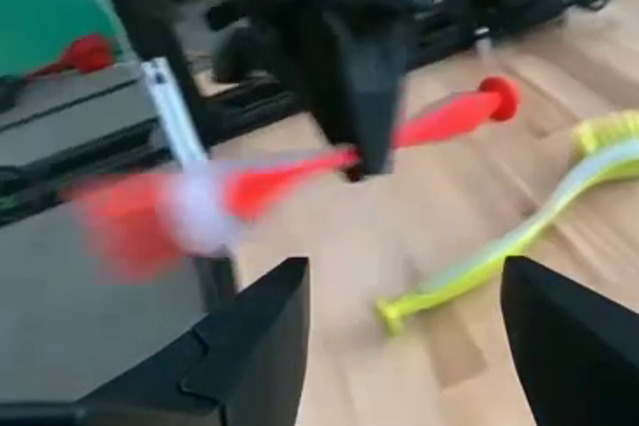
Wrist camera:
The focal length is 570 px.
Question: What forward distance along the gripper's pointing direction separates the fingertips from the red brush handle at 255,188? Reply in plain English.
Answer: Measured along the approach axis, the fingertips are short of the red brush handle at 255,188 by 11.0 centimeters.

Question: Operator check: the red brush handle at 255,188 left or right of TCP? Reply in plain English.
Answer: Relative to the end effector, the red brush handle at 255,188 falls on the left.

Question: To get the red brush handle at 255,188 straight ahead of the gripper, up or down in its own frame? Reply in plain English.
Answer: In gripper coordinates, the vertical direction toward the red brush handle at 255,188 is down.

